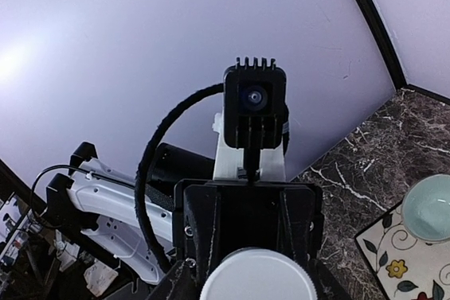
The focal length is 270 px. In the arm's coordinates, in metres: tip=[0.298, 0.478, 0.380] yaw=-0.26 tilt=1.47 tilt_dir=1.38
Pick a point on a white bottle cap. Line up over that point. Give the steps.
White bottle cap: at (257, 287)
Spot straight below the gripper: below the picture
Gap right in the picture ≈ 0.020 m
Gap up in the picture ≈ -0.022 m, ignoring height (the point only appears above the landing spot because of the viewpoint)
Picture right, in the arm's axes = (cos(yaw), sin(yaw)) = (cos(-0.26), sin(-0.26)) = (0.966, -0.257)
Picture up, in the arm's axes = (-sin(yaw), cos(yaw)) = (0.257, 0.966)
Move = gap right × picture right + gap up × picture up = 0.020 × (0.966, -0.257) + (-0.022) × (0.257, 0.966) = (0.014, -0.026) m
Goal = tip + move = (0.298, 0.478) + (0.014, -0.026) = (0.312, 0.452) m
Distance to move = √(0.014² + (-0.026)²) = 0.030 m
Lined up before the move (within 0.02 m)? 0.030 ≥ 0.02, so no
